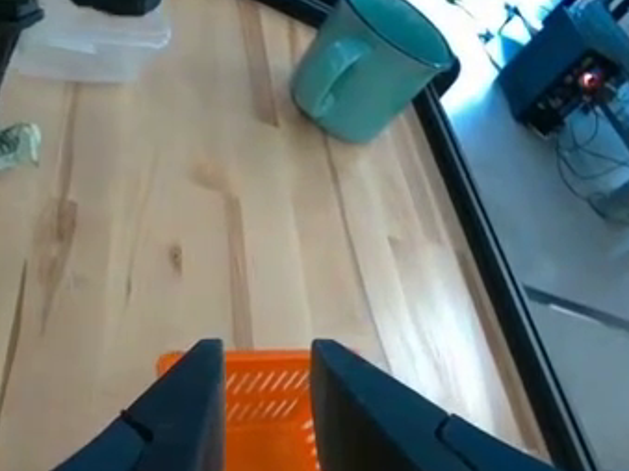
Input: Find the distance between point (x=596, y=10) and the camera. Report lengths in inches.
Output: The depth is 144.0 in.
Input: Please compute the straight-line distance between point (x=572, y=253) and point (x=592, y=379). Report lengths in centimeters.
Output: It's about 73.9 cm.
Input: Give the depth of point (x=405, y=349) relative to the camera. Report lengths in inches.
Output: About 16.3 in.
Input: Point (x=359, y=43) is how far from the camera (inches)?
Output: It's roughly 18.9 in from the lens.
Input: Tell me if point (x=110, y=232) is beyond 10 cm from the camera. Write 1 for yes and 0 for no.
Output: 1
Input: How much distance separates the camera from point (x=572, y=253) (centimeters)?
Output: It's roughly 288.3 cm from the lens.
